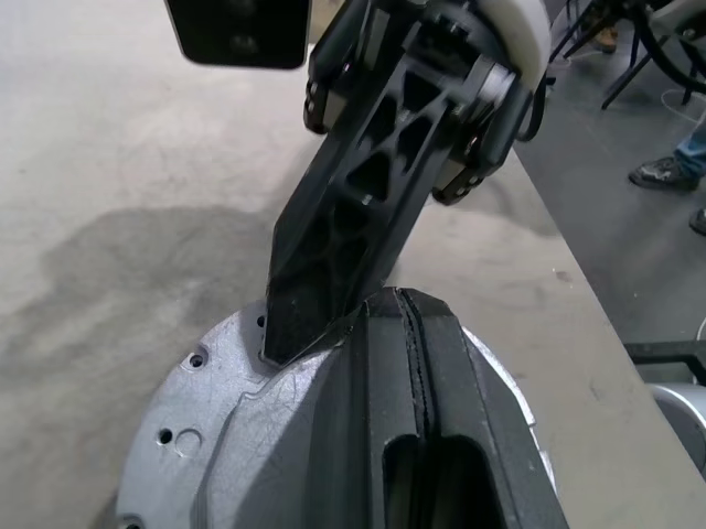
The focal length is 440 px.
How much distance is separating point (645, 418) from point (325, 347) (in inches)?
5.38

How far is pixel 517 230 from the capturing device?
229mm

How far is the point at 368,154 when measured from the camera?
0.313ft

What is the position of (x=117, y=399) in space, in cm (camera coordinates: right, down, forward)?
(-7.7, 4.4, 13.9)

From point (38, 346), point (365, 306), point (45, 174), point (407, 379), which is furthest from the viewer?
point (45, 174)

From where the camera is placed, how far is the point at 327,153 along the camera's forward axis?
0.338 feet

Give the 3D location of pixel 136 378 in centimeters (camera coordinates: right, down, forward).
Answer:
(-7.4, 3.8, 14.5)

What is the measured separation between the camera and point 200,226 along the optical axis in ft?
0.647

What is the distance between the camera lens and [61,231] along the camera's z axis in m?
0.182

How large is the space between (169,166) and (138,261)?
2.59 inches

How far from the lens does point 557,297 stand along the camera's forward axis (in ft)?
0.658

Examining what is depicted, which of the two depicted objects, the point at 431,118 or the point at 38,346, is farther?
the point at 38,346

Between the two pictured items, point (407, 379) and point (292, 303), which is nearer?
point (407, 379)

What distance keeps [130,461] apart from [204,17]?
0.359 feet

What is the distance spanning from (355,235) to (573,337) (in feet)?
0.446

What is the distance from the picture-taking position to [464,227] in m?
0.224

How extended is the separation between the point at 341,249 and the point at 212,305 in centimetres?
9.4

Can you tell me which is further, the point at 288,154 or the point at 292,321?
the point at 288,154

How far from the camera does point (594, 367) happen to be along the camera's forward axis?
6.93 inches

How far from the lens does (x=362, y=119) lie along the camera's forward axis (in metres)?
0.097

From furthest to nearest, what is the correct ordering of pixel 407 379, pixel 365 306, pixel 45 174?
1. pixel 45 174
2. pixel 365 306
3. pixel 407 379

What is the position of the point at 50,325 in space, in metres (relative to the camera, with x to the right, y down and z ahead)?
(-0.109, 0.022, 0.153)

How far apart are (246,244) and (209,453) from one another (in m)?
0.117
